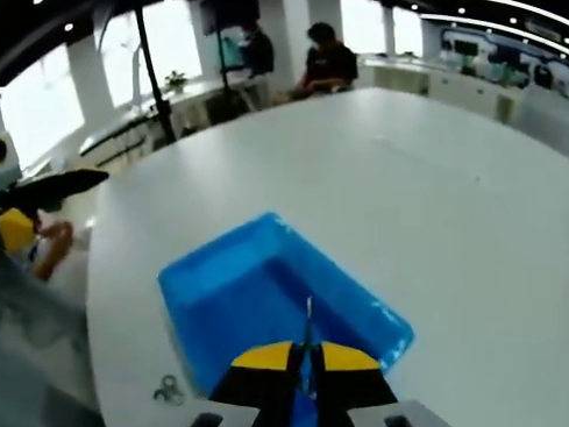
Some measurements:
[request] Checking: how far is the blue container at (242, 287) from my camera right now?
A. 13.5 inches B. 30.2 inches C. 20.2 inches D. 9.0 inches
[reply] D.
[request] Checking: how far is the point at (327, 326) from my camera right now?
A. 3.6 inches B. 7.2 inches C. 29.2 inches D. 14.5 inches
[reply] B.
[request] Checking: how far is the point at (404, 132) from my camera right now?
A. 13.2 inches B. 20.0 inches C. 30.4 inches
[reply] B.
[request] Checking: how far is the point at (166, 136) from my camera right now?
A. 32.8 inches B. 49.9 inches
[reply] A.
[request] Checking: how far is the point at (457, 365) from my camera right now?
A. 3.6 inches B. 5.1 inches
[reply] B.
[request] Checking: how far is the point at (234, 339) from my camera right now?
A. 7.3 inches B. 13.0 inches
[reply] A.
